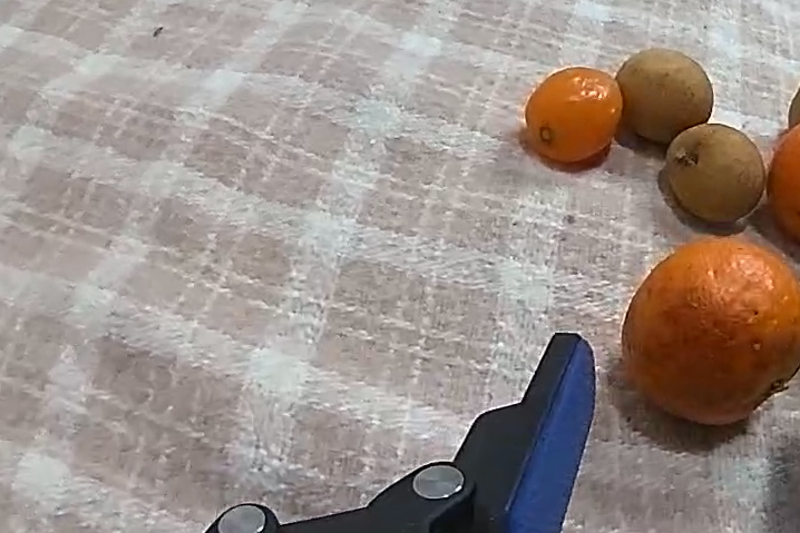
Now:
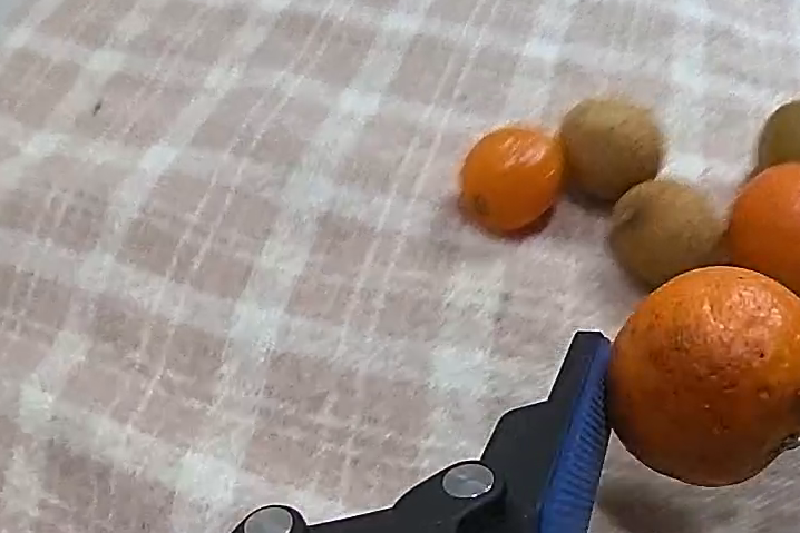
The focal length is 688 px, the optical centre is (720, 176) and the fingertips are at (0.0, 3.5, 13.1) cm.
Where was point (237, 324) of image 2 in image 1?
[308, 232]
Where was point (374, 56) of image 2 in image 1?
[434, 4]
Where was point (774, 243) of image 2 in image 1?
out of view
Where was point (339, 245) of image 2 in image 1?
[408, 166]
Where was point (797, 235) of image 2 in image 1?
out of view
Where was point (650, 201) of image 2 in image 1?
[703, 140]
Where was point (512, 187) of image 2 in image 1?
[579, 119]
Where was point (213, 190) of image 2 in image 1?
[282, 111]
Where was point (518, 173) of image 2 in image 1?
[585, 106]
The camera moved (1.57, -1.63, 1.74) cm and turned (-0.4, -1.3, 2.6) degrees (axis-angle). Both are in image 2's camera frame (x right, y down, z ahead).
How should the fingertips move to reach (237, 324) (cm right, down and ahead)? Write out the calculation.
Same point in image 1: (308, 232)
Lens distortion: too large to triangulate
Depth by eye ≈ 12.0 cm
Right of the camera ≈ -10.5 cm
Down from the camera ≈ 3.2 cm
From the fingertips = (right, down, depth) − fingertips = (-10.5, 3.2, 12.0) − (0.0, 3.5, 13.1) = (-10.5, -0.3, -1.1) cm
Would closing now pinch that exact spot? no
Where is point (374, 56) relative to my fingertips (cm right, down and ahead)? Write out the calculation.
Same point in image 1: (434, 4)
Lens distortion: too large to triangulate
Depth by eye ≈ 19.0 cm
Right of the camera ≈ -10.6 cm
Down from the camera ≈ -3.7 cm
From the fingertips = (right, down, depth) − fingertips = (-10.6, -3.7, 19.0) − (0.0, 3.5, 13.1) = (-10.6, -7.2, 5.9) cm
Would closing now pinch that exact spot? no
